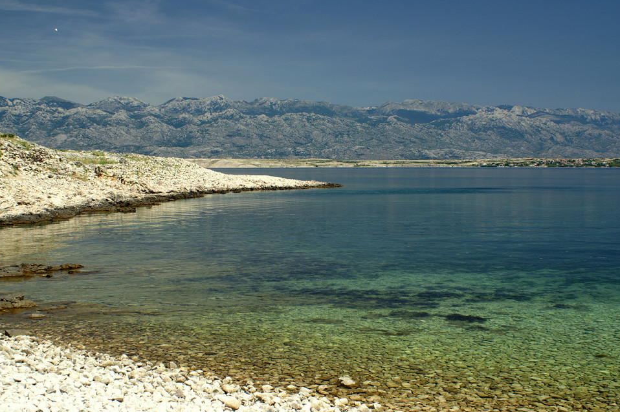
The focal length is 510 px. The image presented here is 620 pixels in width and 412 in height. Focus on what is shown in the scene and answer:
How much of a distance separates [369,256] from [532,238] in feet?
44.0

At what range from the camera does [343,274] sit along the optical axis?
2307 centimetres

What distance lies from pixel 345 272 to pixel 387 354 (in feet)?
34.1

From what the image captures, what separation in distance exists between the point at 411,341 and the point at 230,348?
4.89 meters

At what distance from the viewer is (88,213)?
52.2 meters

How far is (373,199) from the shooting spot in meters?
75.1

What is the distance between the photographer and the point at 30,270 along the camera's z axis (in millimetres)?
22970

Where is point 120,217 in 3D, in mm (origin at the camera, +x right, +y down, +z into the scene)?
(-17926, 1106, 48397)

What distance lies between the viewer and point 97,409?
9559mm

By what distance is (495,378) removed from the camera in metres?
11.7

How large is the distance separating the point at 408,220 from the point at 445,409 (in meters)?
36.5

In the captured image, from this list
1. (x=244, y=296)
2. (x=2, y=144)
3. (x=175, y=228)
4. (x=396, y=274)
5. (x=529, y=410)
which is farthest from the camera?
(x=2, y=144)

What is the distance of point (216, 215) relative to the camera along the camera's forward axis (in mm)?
50899

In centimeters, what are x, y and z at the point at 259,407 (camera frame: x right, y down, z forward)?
(-98, 395, 1005)

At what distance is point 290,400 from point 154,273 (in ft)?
46.7

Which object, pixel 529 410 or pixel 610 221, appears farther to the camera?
pixel 610 221

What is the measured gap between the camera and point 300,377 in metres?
11.7

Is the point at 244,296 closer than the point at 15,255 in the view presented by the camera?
Yes

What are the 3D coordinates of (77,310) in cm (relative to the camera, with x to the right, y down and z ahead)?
(-773, 346, 1702)

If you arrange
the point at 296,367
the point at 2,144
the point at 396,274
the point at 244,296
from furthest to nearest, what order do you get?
the point at 2,144
the point at 396,274
the point at 244,296
the point at 296,367

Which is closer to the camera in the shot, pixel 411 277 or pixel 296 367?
pixel 296 367

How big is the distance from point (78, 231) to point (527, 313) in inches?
1261

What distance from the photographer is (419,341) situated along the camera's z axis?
14000 mm
